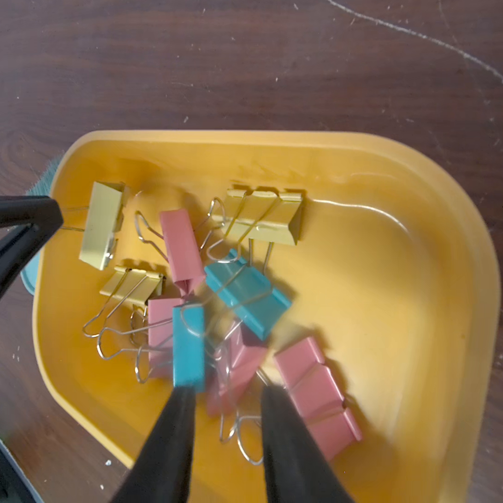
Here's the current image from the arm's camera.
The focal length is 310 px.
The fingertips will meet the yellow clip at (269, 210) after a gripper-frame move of 33 mm right, 14 mm up and 110 mm forward.
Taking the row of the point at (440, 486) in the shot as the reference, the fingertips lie above it.
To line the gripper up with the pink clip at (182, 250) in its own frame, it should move 21 mm left and 21 mm down.
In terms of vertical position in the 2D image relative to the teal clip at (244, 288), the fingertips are further down.
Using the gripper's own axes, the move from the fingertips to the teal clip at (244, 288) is 19 mm right, 27 mm down and 91 mm forward.
